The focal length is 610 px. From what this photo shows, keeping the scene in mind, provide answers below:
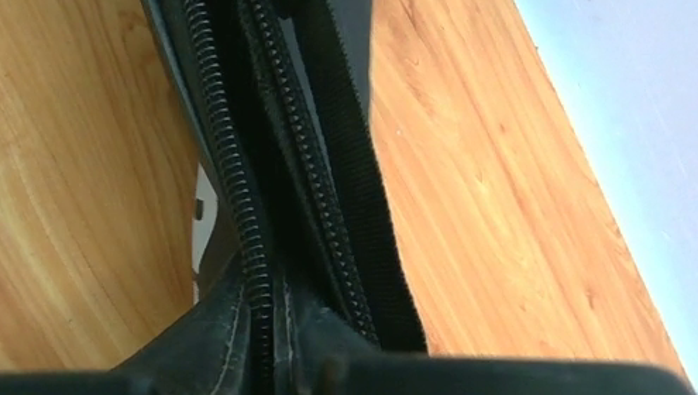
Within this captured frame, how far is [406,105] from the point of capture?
1.228 feet

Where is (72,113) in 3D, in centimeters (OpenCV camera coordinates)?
(-10.8, -3.3, 22.4)

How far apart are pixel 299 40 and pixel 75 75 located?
0.153 metres

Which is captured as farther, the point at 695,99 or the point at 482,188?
the point at 695,99

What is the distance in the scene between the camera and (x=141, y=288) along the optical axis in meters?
0.230

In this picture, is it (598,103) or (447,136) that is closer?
(447,136)

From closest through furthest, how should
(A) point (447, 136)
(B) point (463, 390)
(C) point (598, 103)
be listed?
(B) point (463, 390) < (A) point (447, 136) < (C) point (598, 103)

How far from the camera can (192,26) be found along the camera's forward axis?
105mm

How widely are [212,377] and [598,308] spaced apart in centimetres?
46.5

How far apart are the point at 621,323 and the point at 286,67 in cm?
47.7

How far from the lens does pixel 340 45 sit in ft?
0.368

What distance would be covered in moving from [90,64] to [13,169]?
0.183 ft

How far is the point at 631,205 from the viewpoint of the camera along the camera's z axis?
55.4 cm

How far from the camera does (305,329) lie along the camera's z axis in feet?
0.316

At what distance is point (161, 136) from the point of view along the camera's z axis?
0.819 ft

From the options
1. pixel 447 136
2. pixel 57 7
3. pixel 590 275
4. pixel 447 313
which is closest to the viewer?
pixel 57 7

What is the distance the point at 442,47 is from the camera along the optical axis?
413 mm

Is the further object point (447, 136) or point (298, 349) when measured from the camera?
point (447, 136)

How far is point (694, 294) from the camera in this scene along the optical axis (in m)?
0.565

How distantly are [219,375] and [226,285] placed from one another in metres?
0.038

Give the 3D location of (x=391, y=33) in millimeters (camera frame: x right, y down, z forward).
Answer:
(25, -101, 379)

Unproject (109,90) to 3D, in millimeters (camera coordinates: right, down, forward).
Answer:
(-98, -44, 236)

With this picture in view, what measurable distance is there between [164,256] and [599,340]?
36.4 centimetres
